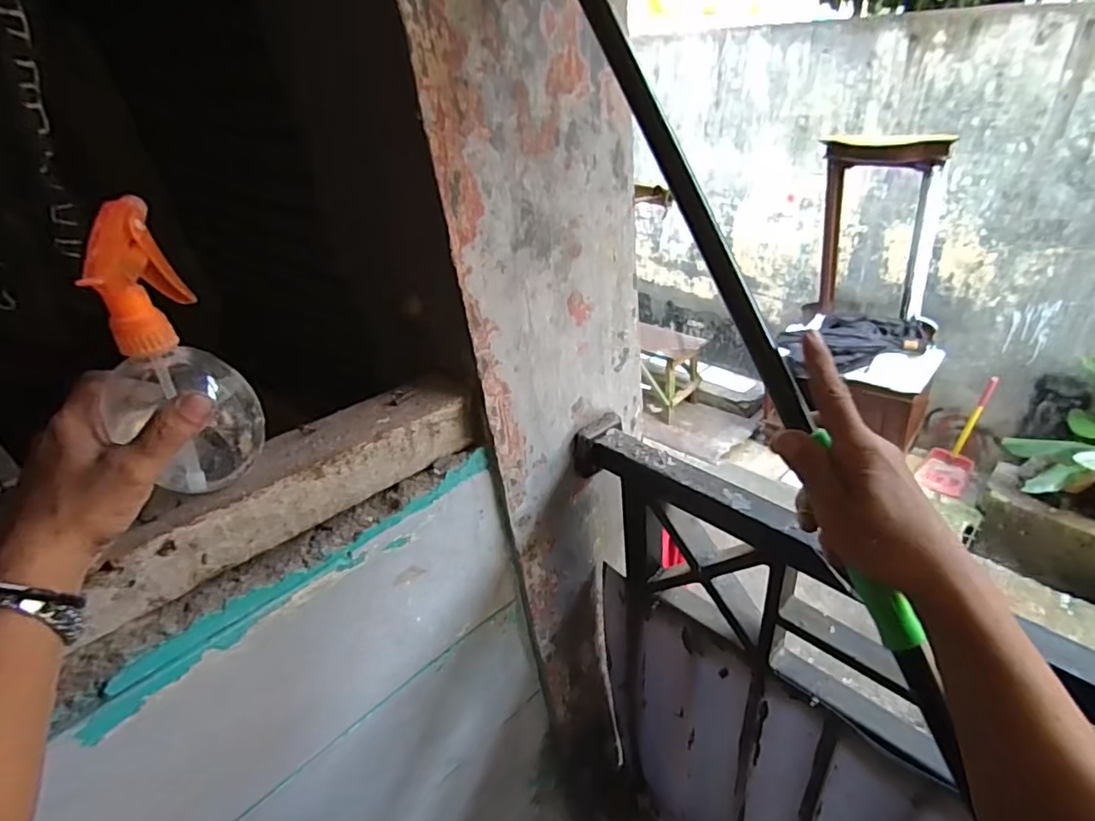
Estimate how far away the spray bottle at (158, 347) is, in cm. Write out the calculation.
Edges: (96, 215), (246, 472)
True size ≈ 20.6 cm
Size in pixels = √((246 - 96)² + (472 - 215)²) = 298 px
Focal length ≈ 570 px
Distance from the camera = focal length · true size / size in pixels = 570 · 20.6 / 298 = 39.4 cm
